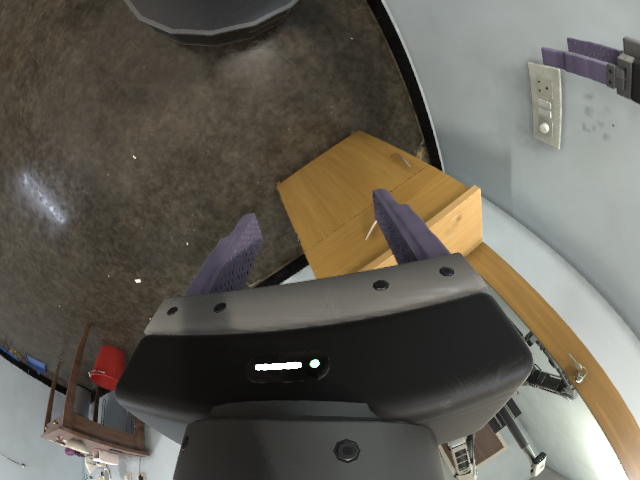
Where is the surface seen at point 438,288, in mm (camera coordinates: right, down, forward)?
(32, 13, 62)

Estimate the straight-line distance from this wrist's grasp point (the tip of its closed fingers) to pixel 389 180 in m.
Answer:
0.499

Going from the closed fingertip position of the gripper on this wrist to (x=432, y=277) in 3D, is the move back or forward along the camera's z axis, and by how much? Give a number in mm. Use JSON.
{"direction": "back", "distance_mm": 119}

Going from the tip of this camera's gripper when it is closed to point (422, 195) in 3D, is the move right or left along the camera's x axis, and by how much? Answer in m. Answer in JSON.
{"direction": "right", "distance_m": 0.241}

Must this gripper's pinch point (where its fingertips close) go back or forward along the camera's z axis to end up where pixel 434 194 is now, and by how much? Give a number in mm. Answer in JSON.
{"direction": "forward", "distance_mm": 331}

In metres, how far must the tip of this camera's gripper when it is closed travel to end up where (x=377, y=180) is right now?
0.514

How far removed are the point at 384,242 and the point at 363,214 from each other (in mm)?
114

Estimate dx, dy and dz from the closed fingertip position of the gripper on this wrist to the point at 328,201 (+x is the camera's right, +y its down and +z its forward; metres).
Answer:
(0.028, -0.092, 0.518)

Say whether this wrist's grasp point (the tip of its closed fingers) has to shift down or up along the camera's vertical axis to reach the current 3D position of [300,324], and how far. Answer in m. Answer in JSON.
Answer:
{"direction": "down", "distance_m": 0.040}

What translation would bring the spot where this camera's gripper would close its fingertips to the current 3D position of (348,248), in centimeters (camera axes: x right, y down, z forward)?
(6.7, 3.8, 36.6)

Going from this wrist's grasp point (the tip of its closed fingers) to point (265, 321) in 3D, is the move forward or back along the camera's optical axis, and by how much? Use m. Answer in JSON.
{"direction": "back", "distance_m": 0.120}

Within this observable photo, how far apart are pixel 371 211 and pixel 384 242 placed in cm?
10.9

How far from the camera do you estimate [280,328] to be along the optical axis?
0.062 meters

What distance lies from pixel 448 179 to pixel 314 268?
38.3 cm

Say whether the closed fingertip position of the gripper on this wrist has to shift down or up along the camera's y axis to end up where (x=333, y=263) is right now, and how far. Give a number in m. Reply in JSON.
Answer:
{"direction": "down", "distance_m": 0.071}

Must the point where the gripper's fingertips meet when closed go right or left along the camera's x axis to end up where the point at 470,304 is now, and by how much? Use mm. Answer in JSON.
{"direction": "right", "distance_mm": 41}

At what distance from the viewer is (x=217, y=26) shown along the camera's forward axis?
42.8 cm

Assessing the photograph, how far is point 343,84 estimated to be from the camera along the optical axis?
2.779ft

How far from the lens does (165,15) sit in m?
0.354

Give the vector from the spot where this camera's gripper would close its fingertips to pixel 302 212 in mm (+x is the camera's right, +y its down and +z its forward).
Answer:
(-49, -64, 550)
